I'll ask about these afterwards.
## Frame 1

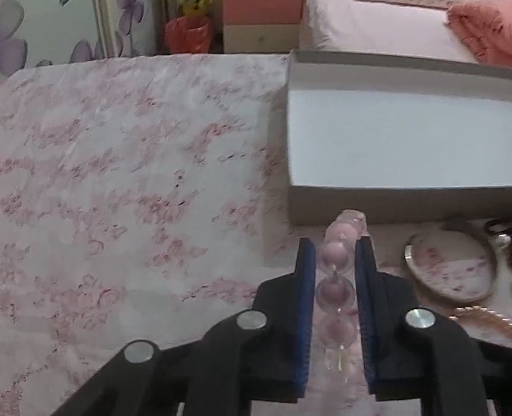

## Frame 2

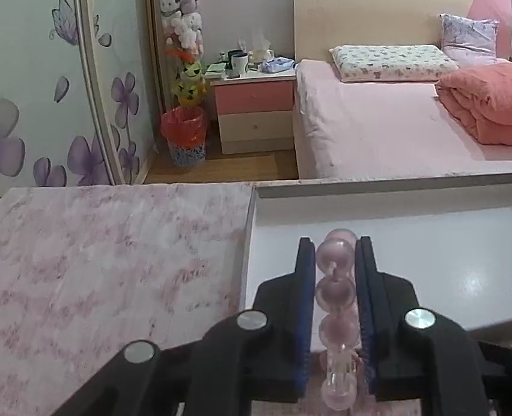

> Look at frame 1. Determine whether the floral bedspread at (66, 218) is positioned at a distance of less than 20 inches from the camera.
Yes.
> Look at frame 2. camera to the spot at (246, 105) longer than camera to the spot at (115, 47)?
Yes.
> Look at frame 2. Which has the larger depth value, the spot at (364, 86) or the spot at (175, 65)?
spot at (175, 65)
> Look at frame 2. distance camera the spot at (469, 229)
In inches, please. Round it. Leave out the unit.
14
